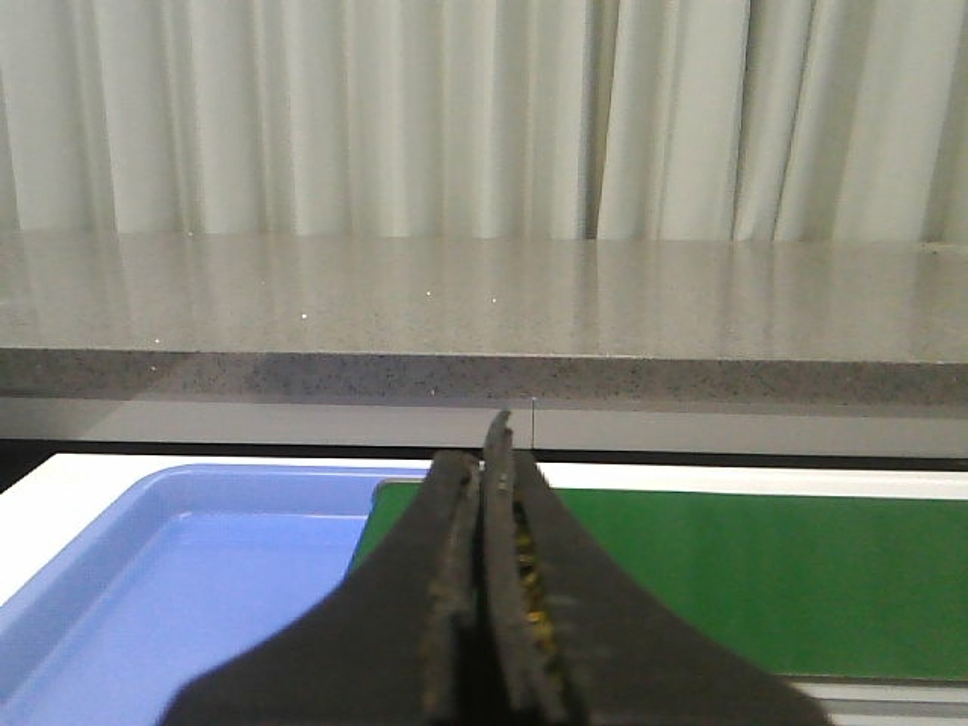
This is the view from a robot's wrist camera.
1. how much further forward from fingertips to the bright green tray near (819,586)
Roughly is fine. Write numbers in words.
nineteen centimetres
2. What would it take, sideways and vertically, for the arm to point at the blue tray near (209,555)? Roughly is fine. Write numbers in words.
seventeen centimetres to the left, twenty-two centimetres down
3. From the wrist cam's point of view, where is the bright green tray near (819,586) relative to the gripper's aim, horizontally and vertically? Roughly is fine. Write numbers in words.
sixteen centimetres to the right, seventeen centimetres down
